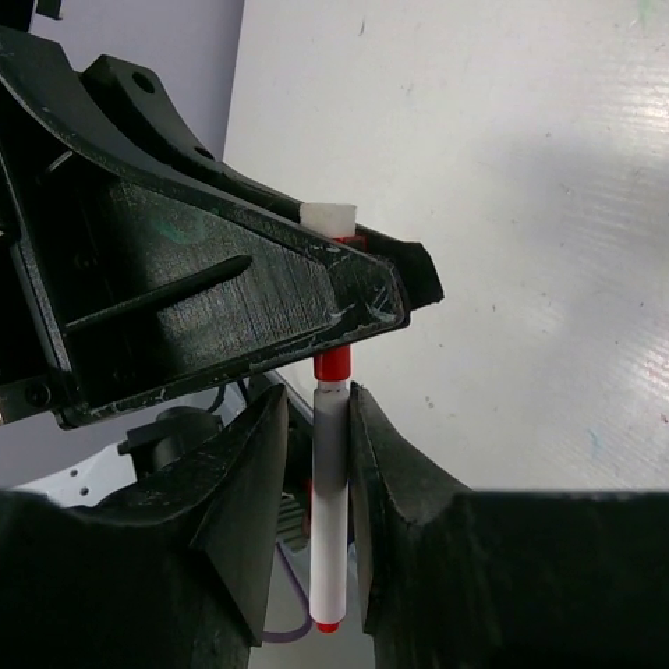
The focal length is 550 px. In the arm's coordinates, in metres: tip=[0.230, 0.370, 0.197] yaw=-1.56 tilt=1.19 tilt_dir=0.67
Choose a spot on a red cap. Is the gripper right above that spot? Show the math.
Red cap: at (335, 363)
Spot straight below the gripper: (316, 399)
Error right in the image: about 0.021 m
Error up in the image: about 0.012 m
Image right, in the arm's axes = (cos(yaw), sin(yaw)) = (cos(-1.56), sin(-1.56)) = (0.011, -1.000)
Image up, in the arm's axes = (-sin(yaw), cos(yaw)) = (1.000, 0.011)
Move = error right * image right + error up * image up = 0.021 * (0.011, -1.000) + 0.012 * (1.000, 0.011) = (0.012, -0.021) m
Target = tip + move = (0.230, 0.370) + (0.012, -0.021) = (0.242, 0.349) m
Distance to move = sqrt(0.012^2 + (-0.021)^2) = 0.024 m
Lined up (within 0.02 m)? 0.024 >= 0.02, so no
